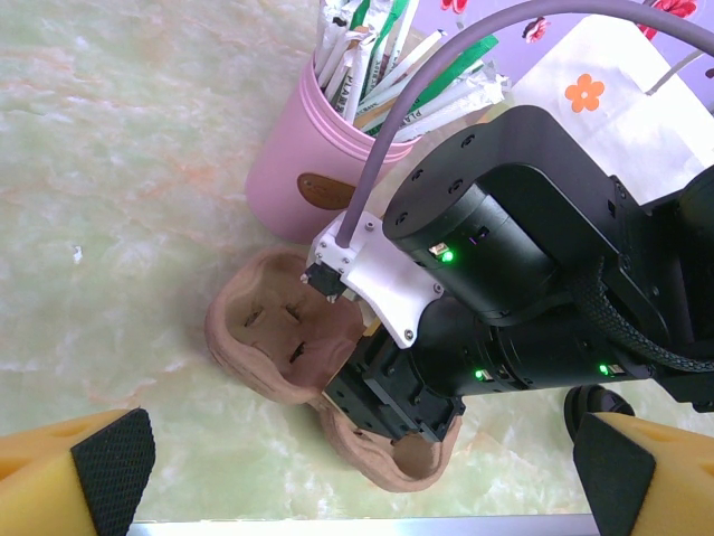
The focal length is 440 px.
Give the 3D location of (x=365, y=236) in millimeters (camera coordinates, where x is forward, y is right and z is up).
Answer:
(243, 5, 17)

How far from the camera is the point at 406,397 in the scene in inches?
9.38

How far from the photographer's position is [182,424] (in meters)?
0.32

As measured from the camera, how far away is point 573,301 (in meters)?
0.16

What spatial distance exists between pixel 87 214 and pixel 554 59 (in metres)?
0.37

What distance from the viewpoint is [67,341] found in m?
0.30

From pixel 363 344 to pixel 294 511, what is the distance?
16.1 cm

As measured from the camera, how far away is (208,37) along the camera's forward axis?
489 mm

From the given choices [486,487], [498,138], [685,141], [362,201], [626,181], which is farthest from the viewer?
[486,487]

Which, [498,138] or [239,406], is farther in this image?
[239,406]

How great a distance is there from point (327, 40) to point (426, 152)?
33.7 centimetres

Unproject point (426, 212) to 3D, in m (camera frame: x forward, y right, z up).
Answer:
(0.156, 0.025, 0.020)

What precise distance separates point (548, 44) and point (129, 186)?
716 mm

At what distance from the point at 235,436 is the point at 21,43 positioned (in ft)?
1.25

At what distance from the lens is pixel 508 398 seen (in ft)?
1.57

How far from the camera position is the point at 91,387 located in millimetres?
298

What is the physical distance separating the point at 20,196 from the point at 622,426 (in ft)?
1.31

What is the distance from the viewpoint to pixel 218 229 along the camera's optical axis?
39.4 centimetres

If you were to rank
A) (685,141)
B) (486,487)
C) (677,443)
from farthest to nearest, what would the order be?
(486,487), (685,141), (677,443)

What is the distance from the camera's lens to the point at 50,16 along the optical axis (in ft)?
1.32

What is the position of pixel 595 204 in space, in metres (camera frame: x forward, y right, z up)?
(0.147, 0.080, 0.021)

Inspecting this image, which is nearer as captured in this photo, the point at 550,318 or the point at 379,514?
the point at 550,318

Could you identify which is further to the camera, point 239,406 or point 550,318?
point 239,406
